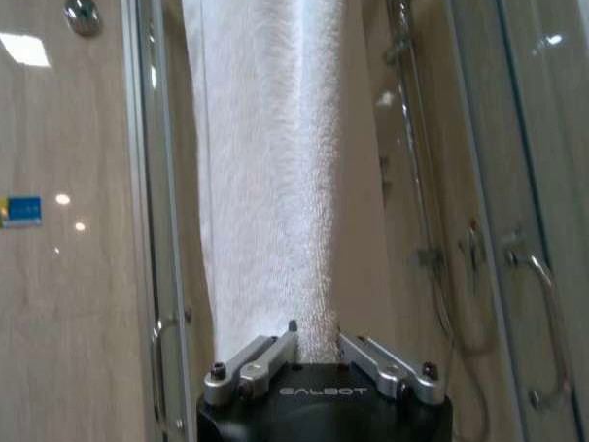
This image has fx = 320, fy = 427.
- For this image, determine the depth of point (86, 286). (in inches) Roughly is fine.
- 36in.
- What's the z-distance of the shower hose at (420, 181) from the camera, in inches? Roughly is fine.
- 41in.
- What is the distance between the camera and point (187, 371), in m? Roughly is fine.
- 0.56m.
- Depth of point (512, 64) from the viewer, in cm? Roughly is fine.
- 44cm.
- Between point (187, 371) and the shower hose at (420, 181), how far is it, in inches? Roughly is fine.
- 33in.
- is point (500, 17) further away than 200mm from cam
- Yes.
